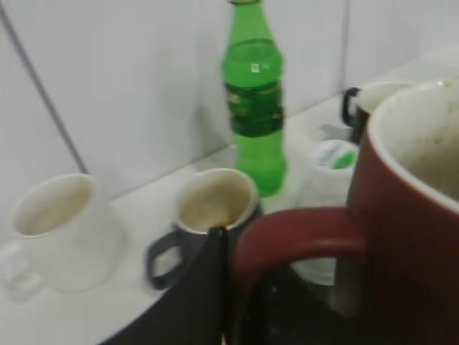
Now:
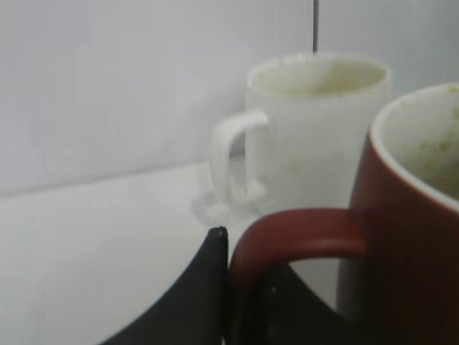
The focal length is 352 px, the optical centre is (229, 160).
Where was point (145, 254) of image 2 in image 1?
out of view
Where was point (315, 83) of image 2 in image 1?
[71, 191]
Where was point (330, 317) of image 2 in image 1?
on the gripper
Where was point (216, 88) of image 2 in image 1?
[11, 199]
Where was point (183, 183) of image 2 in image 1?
[6, 267]
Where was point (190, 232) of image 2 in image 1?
[9, 309]
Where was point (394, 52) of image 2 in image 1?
[135, 141]
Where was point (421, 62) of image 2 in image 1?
[158, 140]
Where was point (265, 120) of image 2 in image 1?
[26, 245]
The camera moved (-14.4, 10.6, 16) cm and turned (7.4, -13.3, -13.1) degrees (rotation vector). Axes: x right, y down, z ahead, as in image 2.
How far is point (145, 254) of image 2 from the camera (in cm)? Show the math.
Same point in image 1: out of view, so can't triangulate
Depth: about 20.6 cm
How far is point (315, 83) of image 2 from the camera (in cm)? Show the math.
Same point in image 1: (71, 191)
Lens distortion: small
Without the rotation = (71, 191) rotated by (-7.4, 13.3, 13.1) degrees = (152, 208)
Disparity in x = 152 - 315 = -163 px
Pixels from centre = 152 - 229 = -77 px
Depth = (focal length * move right - pixels from centre * move ahead) / disparity = (352 * (-14.4) - (-77) * 16) / (-163) = (-5068.8 - (-1232)) / (-163) = -3836.8 / (-163) = 23.5 cm
